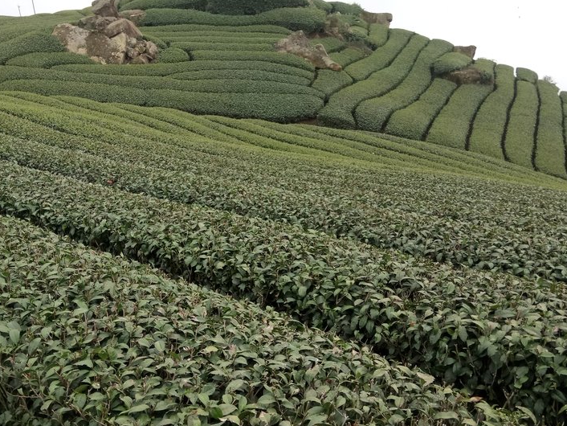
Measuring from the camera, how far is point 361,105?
43.8 meters

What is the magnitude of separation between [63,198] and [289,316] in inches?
262

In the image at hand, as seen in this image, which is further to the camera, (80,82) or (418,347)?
(80,82)

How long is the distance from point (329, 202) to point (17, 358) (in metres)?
9.39

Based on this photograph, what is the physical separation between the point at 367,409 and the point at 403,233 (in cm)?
722

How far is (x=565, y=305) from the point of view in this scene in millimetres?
6379

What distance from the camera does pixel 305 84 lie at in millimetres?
46015

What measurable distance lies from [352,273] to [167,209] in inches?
180

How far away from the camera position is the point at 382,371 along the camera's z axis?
426 centimetres

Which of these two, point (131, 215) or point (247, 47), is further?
point (247, 47)

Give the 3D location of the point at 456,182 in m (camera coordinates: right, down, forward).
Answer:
(6.98, -1.24, 20.81)

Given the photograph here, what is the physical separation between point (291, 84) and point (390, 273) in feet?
130

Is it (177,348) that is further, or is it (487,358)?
(487,358)

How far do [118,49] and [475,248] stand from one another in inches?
1685

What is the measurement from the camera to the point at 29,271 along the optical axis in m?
5.90

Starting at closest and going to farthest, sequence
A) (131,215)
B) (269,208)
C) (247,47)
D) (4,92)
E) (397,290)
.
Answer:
1. (397,290)
2. (131,215)
3. (269,208)
4. (4,92)
5. (247,47)

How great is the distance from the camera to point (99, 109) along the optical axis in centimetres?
3407

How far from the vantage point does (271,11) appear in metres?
59.8

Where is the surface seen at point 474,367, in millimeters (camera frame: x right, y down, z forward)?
(2190, 1783, 5877)

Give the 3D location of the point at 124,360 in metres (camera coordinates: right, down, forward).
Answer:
(-1.36, 1.26, 4.24)

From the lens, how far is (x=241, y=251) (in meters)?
8.01

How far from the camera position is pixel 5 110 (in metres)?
26.5

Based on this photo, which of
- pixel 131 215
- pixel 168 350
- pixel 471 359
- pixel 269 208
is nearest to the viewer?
pixel 168 350
